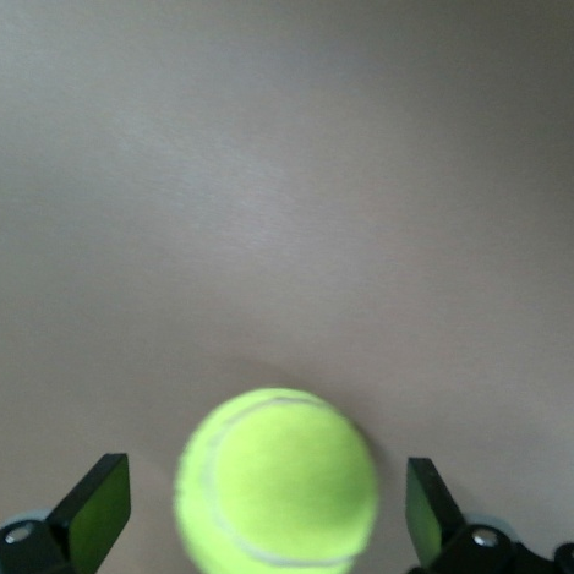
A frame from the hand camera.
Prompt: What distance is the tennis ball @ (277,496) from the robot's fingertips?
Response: The fingertips are 2.6 cm from the tennis ball @ (277,496).

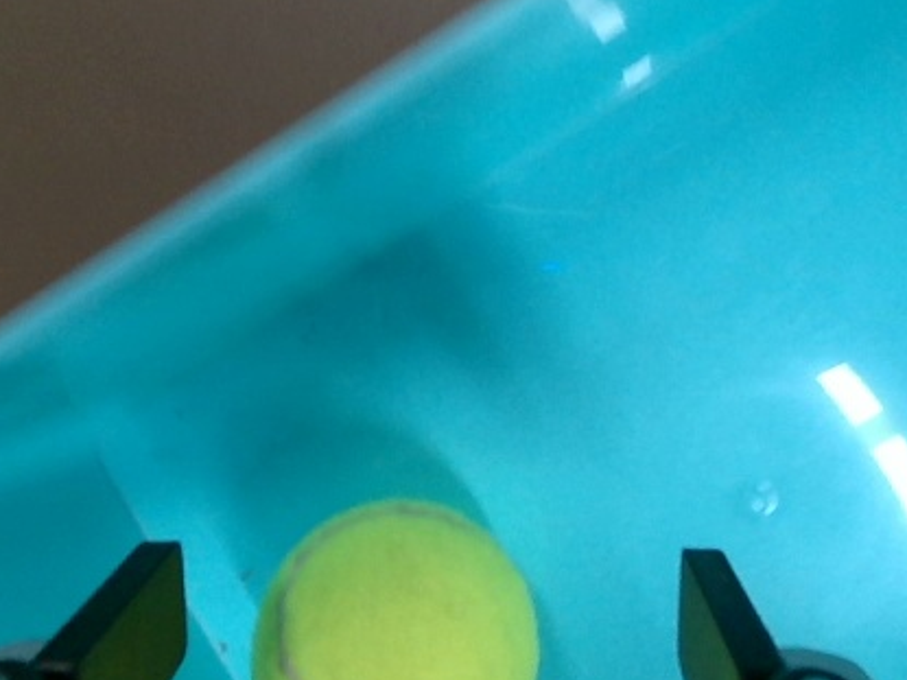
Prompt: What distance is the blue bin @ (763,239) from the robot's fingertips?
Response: The fingertips are 11.1 cm from the blue bin @ (763,239).

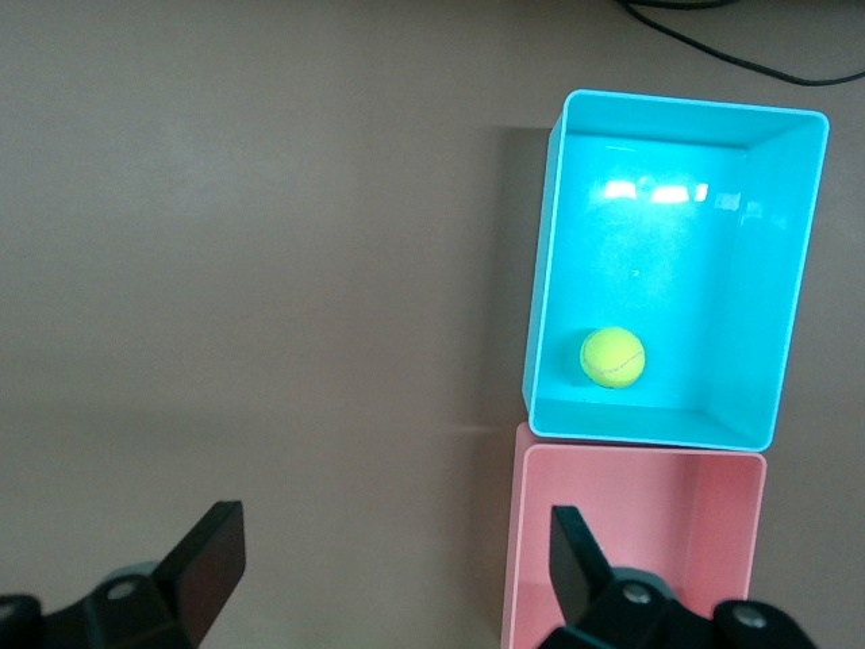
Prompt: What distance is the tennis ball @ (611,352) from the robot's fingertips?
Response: The fingertips are 42.5 cm from the tennis ball @ (611,352).

